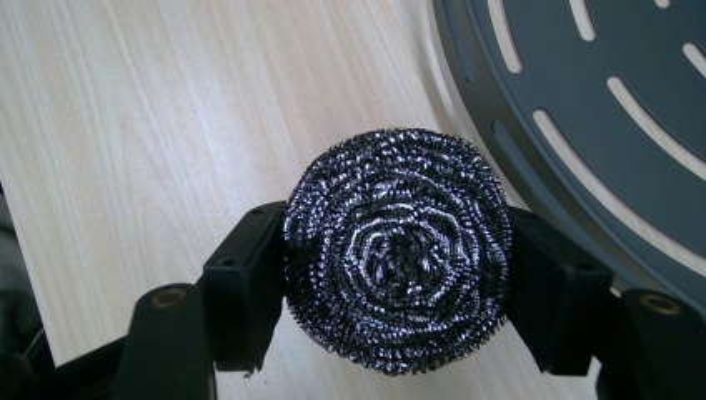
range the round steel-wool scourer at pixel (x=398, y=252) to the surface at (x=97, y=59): 20.4 cm
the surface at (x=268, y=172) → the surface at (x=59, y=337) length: 13.1 cm
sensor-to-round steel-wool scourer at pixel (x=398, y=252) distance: 6.7 cm
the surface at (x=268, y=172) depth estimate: 18.0 cm
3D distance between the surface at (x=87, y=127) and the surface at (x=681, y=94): 29.6 cm
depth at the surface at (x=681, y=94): 17.3 cm
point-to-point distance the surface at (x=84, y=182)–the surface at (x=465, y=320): 19.7 cm
